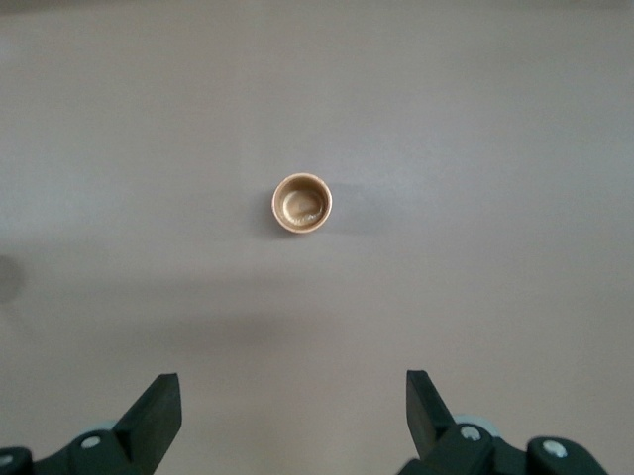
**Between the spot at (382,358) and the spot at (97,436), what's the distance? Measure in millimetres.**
601

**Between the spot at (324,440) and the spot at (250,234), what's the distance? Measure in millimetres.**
384

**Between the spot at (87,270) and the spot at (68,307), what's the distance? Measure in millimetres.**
71

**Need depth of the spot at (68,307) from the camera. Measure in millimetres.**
645

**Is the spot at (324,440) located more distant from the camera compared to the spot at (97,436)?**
Yes

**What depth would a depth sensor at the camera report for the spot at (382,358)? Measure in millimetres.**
660

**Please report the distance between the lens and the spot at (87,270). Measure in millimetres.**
642

